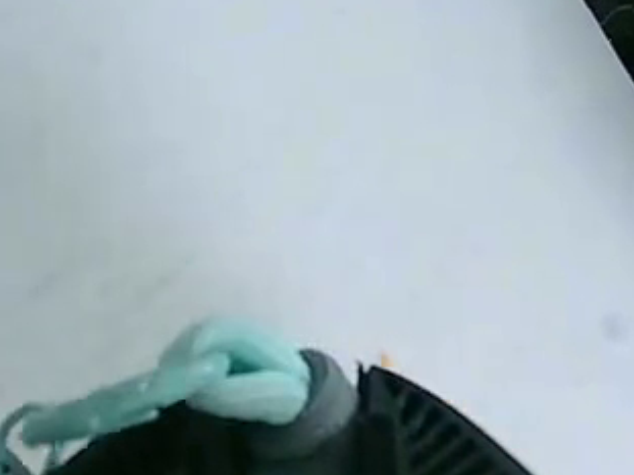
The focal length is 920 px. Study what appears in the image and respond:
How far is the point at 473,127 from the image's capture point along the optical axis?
0.42 metres

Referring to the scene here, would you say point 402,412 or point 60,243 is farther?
point 60,243

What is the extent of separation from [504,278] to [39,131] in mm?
199

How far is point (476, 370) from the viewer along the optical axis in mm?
373

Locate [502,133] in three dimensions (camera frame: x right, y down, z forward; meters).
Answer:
(0.086, -0.048, 0.423)

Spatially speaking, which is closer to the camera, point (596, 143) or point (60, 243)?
point (60, 243)

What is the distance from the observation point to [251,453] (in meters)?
0.12

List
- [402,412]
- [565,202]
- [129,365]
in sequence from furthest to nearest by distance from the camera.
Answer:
[565,202]
[129,365]
[402,412]

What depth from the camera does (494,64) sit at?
1.431 ft

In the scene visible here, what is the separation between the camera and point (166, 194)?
1.162ft

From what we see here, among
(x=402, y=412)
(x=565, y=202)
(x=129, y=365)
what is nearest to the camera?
(x=402, y=412)

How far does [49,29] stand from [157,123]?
5.5 centimetres

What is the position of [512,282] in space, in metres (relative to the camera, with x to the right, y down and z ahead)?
(0.085, 0.019, 0.395)

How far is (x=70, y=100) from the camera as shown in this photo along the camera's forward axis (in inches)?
13.93

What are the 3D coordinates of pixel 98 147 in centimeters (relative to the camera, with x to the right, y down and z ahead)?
(-8.3, -3.4, 35.1)

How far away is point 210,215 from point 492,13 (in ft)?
0.61

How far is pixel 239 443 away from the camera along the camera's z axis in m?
0.12

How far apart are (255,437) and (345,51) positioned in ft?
1.01

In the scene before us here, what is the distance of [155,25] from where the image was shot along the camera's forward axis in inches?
14.94

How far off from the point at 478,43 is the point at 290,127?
11.3cm

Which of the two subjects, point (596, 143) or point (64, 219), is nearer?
point (64, 219)

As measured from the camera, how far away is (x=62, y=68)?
1.175 ft

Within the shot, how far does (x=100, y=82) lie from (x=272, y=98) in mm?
70
